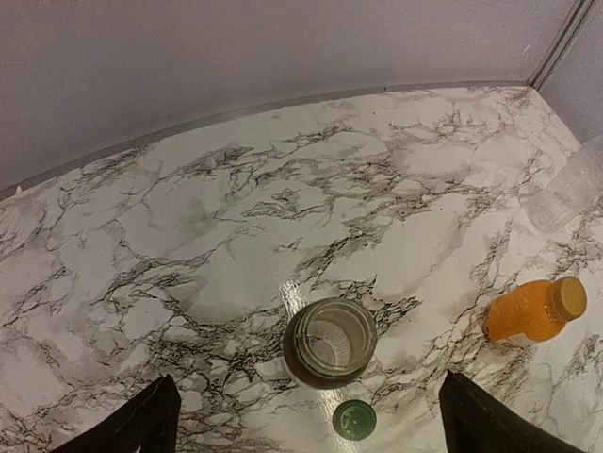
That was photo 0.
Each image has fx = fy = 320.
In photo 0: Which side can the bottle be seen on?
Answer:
Right
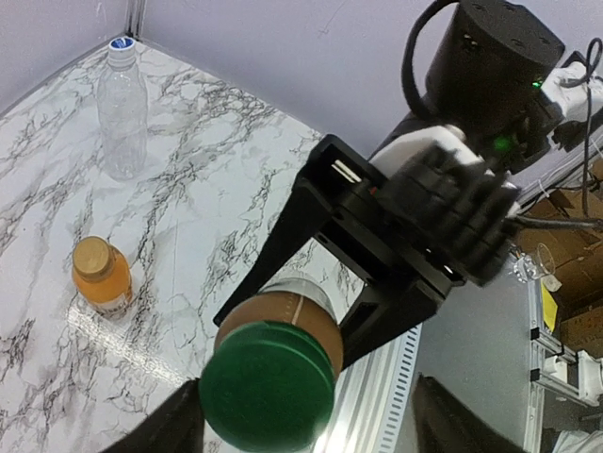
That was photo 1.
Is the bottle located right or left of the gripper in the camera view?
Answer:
Left
